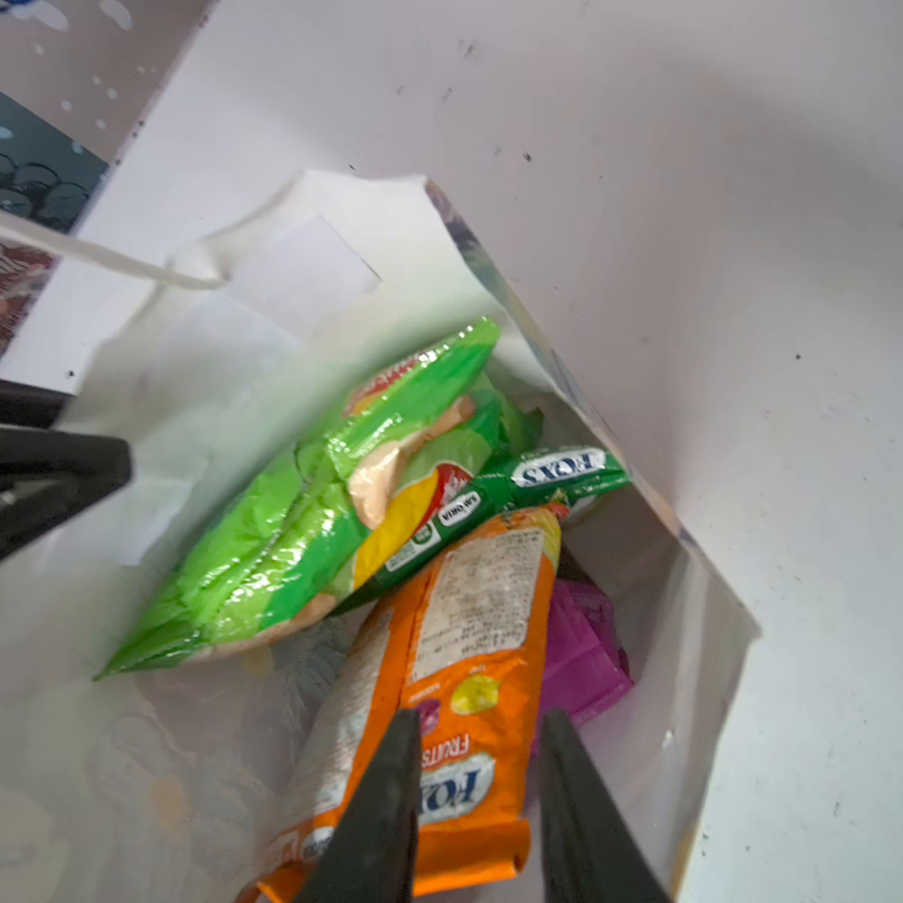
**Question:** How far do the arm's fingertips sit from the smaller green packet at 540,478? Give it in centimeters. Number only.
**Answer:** 13.2

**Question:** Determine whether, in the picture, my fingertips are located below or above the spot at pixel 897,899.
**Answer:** above

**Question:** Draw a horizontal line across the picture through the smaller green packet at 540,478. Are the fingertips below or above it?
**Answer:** below

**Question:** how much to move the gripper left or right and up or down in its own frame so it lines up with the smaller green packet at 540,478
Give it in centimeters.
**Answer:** right by 2.6 / down by 2.1

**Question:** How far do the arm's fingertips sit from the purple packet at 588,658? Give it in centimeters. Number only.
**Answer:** 12.2

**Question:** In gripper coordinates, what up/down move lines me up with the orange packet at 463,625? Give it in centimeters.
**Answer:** down by 4.6

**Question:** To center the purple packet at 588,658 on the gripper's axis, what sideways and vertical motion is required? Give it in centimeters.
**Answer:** right by 4.4 / down by 7.5

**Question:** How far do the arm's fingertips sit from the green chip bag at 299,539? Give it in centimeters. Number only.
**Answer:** 10.4

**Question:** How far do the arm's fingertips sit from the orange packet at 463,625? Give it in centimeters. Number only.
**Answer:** 8.6

